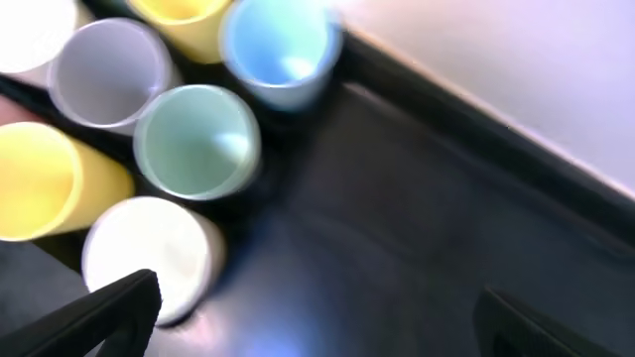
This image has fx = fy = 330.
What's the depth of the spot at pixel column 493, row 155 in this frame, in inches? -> 11 in
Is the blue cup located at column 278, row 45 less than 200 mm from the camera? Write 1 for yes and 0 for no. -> 0
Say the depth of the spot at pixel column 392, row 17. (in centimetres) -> 29 cm
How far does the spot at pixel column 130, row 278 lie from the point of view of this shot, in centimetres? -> 9 cm
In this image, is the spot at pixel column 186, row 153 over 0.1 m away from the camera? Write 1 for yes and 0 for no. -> 1
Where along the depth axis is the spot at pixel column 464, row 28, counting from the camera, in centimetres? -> 29 cm
